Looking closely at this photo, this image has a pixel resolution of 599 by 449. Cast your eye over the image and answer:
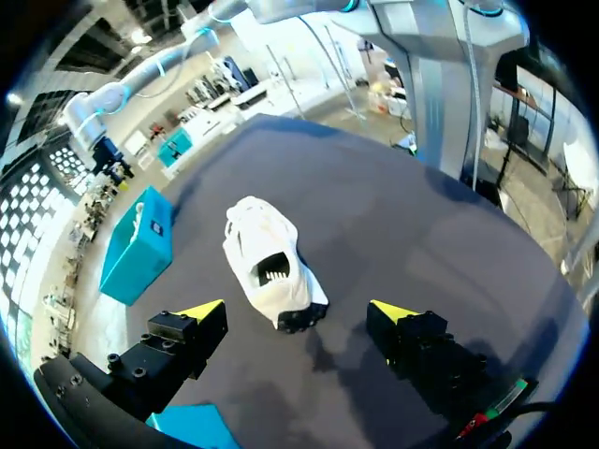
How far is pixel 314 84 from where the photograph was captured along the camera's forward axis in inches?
110.94

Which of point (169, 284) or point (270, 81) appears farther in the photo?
point (270, 81)

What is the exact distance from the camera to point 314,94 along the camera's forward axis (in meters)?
2.452

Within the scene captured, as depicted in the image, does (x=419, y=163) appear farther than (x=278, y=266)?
Yes

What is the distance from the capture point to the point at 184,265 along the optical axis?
0.465 meters

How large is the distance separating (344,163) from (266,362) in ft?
1.472

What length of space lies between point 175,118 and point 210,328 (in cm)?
692.3

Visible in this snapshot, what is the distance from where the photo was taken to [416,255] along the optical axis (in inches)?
10.65

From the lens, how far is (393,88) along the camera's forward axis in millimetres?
1602

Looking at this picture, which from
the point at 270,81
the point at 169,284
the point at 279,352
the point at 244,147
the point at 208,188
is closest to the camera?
the point at 279,352

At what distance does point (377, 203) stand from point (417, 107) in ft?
1.712

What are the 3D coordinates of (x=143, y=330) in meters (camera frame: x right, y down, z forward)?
(-0.448, 0.296, 0.389)

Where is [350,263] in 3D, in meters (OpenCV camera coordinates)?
(0.086, 0.055, 0.309)

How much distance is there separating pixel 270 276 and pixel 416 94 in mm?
743

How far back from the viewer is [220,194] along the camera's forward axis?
587 millimetres

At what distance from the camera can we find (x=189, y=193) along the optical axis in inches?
27.56

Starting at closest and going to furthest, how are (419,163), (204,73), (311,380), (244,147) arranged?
(311,380) → (419,163) → (244,147) → (204,73)

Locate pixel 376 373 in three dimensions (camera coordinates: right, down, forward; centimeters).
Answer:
(10.7, 19.4, 19.8)

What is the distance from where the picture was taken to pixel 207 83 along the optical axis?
3928mm

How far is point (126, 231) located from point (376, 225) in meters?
0.974

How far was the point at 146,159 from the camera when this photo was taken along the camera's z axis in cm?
489.9

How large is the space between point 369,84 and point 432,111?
8.750ft

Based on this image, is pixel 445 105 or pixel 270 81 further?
pixel 270 81
